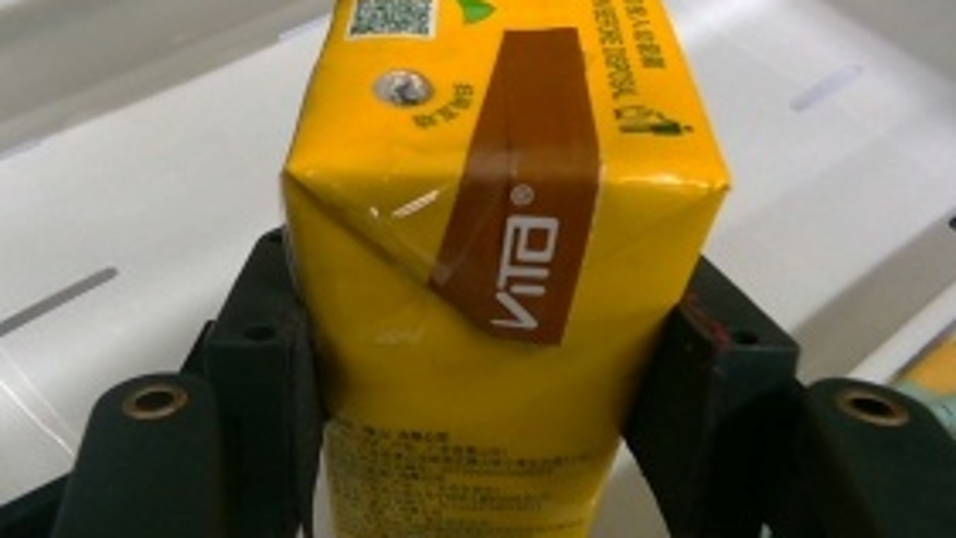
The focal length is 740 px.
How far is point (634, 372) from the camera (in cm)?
8.3
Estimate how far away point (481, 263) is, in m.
0.073
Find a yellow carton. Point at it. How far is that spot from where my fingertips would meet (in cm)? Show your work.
Where the fingertips would meet: pixel (458, 287), depth ≈ 11.4 cm
Yellow carton: pixel (508, 182), depth ≈ 6.8 cm
Forward = object depth - fingertip depth = 6.8 - 11.4 = -4.6 cm
Right of the fingertips ≈ 0.1 cm
Down from the fingertips ≈ -1.3 cm
Total distance = √(forward² + right² + down²) = √((-4.6)² + 0.1² + (-1.3)²) = 4.8 cm
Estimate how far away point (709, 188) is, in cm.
6.7
